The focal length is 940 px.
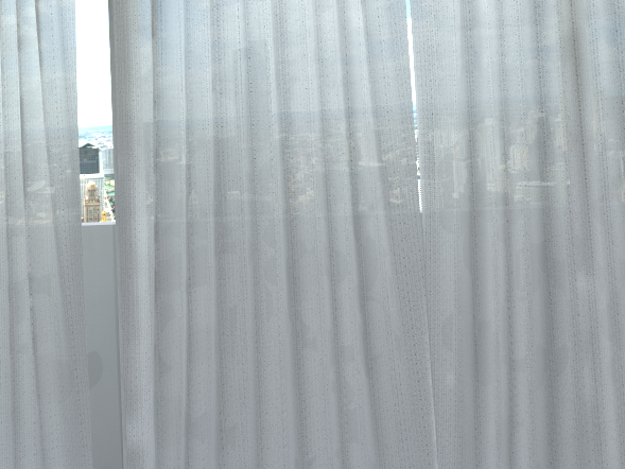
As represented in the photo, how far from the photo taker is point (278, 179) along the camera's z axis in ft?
10.8

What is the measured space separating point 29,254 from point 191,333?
717 millimetres

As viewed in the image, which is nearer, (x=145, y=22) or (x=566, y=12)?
(x=566, y=12)

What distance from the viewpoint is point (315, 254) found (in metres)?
3.27

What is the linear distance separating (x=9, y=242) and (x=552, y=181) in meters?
2.04

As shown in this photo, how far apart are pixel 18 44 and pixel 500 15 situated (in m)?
1.82

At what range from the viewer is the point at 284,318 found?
131 inches

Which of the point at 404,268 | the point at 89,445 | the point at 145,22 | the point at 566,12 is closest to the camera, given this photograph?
the point at 566,12

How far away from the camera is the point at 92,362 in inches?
146

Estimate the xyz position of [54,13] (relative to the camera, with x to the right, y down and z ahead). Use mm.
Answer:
(-996, -849, 3554)

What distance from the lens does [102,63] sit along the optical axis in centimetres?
361

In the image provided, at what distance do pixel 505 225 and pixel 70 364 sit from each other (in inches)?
67.0

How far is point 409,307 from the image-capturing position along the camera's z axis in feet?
10.4

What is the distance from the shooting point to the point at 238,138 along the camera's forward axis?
3.32 m

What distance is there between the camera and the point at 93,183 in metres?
3.65

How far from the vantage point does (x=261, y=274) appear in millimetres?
3300

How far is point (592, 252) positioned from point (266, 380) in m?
1.18

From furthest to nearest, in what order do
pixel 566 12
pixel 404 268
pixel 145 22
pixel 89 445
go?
1. pixel 89 445
2. pixel 145 22
3. pixel 404 268
4. pixel 566 12

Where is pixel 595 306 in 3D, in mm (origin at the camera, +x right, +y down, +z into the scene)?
(883, 220, 2969)

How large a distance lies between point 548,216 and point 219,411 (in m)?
1.31

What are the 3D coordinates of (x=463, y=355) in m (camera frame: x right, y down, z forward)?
(0.49, 0.39, 3.14)

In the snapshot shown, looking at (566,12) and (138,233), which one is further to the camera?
(138,233)
